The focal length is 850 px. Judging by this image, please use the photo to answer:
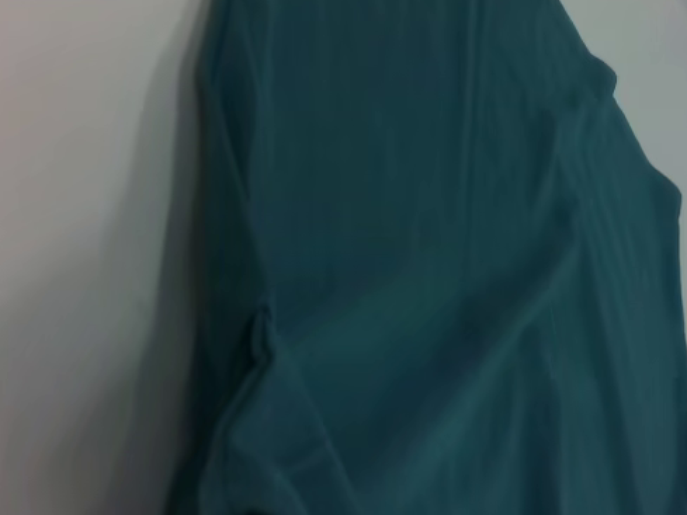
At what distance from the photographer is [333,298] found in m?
0.29

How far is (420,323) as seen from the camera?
1.115 ft

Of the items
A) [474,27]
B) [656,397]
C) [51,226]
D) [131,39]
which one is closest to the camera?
[51,226]

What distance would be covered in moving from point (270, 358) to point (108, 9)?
107mm

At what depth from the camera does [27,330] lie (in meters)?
0.20

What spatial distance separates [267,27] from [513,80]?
23.7cm

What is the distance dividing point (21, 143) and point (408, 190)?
188mm

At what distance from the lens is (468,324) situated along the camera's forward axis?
37.0 centimetres

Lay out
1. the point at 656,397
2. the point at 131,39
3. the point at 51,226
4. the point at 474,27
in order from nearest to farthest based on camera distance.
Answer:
the point at 51,226, the point at 131,39, the point at 474,27, the point at 656,397

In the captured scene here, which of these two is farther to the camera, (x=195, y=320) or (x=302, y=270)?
(x=302, y=270)

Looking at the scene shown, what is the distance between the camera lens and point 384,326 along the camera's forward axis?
1.033ft

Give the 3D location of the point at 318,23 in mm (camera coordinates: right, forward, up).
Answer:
(-10, 333, 90)

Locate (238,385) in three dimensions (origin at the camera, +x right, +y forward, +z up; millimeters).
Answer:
(-28, 226, -34)

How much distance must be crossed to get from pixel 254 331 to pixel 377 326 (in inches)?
3.39

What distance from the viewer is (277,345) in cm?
23.9

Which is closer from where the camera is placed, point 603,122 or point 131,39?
point 131,39

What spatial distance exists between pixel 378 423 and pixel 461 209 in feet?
0.49

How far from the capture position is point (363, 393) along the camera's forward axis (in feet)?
0.92

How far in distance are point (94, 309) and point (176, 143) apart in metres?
0.06

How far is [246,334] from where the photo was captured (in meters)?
0.23

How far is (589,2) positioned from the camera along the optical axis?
70.0cm

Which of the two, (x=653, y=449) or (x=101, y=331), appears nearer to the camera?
(x=101, y=331)

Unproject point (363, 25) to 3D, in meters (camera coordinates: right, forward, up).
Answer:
(0.008, 0.364, 0.098)
